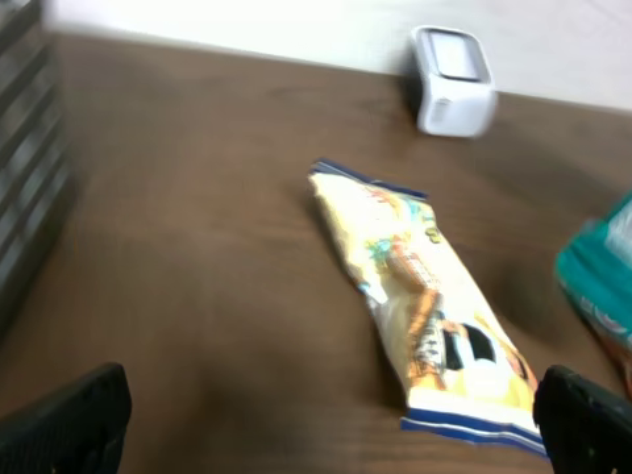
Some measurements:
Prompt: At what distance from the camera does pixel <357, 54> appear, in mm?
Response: 590

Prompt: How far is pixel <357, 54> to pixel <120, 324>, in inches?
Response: 18.8

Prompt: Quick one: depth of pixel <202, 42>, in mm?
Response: 561

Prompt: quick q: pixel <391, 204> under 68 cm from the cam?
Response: yes

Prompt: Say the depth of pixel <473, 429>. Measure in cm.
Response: 21.6

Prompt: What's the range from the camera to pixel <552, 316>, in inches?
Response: 13.5

